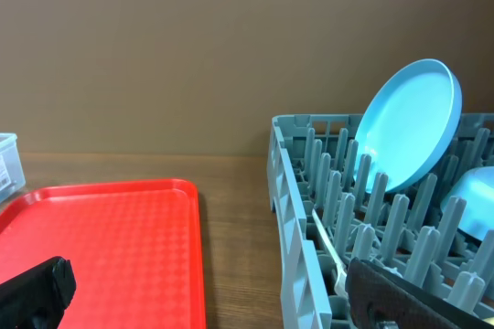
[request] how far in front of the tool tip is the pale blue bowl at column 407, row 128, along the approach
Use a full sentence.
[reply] The remaining forward travel before the fingers are even with the pale blue bowl at column 407, row 128 is 0.315 metres.
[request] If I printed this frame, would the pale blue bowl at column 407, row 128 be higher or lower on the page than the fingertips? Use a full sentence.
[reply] The pale blue bowl at column 407, row 128 is higher in the frame.
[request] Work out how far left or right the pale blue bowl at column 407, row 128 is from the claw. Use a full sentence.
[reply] Lining my fingers up with the pale blue bowl at column 407, row 128 takes a sideways move of 0.267 metres right.
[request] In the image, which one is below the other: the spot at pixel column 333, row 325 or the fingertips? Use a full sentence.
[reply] The spot at pixel column 333, row 325 appears below the fingertips in the image.
